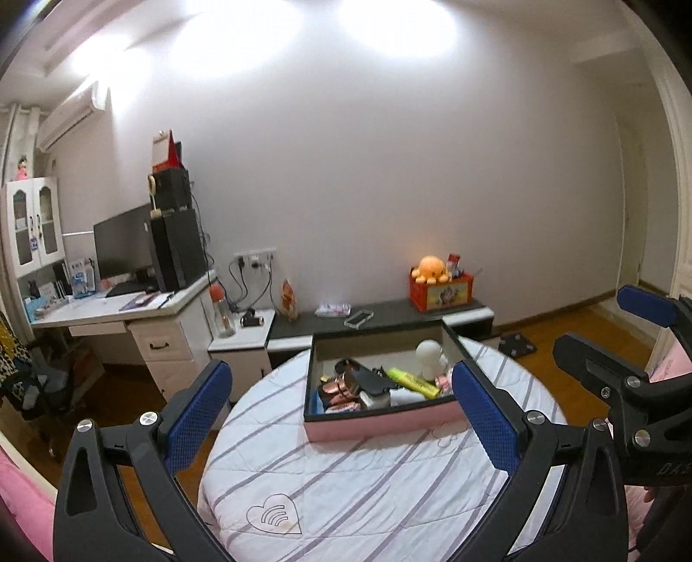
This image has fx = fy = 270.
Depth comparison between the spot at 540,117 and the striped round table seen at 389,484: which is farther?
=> spot at 540,117
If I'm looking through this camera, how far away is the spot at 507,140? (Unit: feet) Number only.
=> 4
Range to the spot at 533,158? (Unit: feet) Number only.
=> 4
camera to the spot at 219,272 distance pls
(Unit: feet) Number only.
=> 5
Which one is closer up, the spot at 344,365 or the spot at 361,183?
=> spot at 344,365
